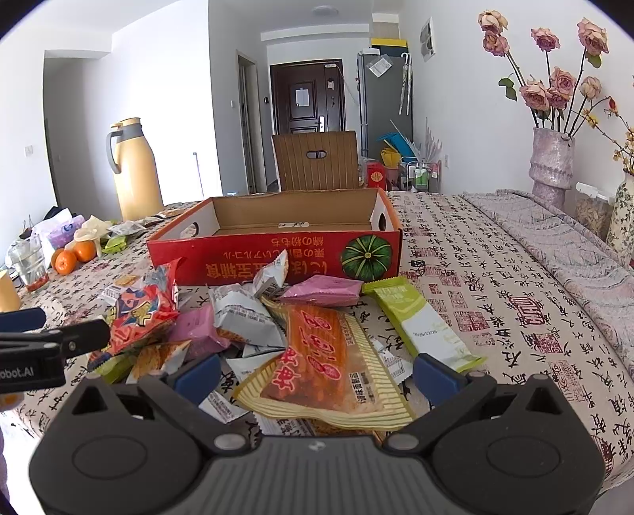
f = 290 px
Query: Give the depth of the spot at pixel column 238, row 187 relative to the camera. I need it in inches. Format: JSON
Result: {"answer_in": 129.0}
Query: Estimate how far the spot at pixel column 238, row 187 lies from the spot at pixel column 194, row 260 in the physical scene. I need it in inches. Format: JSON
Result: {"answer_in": 127.2}
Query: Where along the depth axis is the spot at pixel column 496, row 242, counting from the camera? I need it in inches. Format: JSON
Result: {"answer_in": 18.0}
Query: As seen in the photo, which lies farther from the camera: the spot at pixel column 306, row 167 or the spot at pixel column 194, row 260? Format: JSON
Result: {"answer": "spot at pixel column 306, row 167"}
